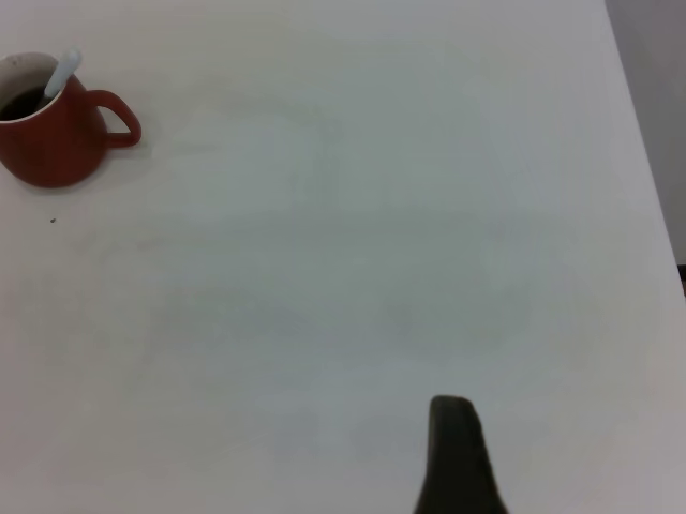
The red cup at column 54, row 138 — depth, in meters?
0.540 m.
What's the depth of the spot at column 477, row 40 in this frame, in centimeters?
67.2 cm.
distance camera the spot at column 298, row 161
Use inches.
23.6 in.
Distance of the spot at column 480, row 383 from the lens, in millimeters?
494 mm.
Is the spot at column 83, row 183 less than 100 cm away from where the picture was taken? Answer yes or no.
Yes.
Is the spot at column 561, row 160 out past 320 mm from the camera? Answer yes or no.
Yes.
